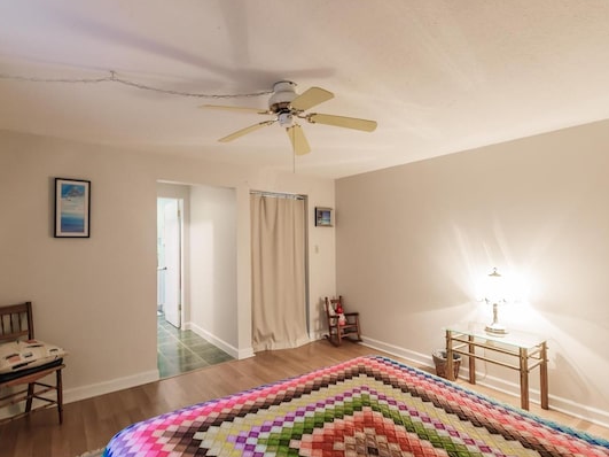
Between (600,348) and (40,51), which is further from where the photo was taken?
(600,348)

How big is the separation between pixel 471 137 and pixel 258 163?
2.30 m

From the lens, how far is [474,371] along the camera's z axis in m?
3.26

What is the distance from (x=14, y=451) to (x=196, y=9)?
2965 mm

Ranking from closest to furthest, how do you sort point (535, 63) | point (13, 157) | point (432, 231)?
point (535, 63) → point (13, 157) → point (432, 231)

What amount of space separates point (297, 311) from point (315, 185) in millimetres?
1819

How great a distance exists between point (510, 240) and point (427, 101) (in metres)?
1.70

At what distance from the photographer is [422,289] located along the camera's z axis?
12.5 ft

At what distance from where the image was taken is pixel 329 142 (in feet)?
10.4

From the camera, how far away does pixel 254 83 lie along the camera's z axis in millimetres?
1951

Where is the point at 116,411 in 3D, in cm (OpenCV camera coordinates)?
(-159, 155, 273)

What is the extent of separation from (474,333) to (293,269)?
234 cm

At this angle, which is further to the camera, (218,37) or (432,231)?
(432,231)

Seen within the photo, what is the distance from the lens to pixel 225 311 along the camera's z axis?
422 centimetres

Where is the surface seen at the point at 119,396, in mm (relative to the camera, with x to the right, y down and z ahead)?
(-1711, 1561, 2995)

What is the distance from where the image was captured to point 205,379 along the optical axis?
132 inches

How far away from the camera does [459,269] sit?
3486 mm

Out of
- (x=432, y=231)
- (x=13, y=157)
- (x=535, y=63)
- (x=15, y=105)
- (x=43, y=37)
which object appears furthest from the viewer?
(x=432, y=231)

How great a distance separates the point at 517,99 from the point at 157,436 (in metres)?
2.83

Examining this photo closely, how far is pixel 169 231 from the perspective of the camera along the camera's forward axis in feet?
18.4

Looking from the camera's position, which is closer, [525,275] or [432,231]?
[525,275]

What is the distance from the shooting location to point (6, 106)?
2.23m

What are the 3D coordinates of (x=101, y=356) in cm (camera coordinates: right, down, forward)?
(-192, 121, 307)
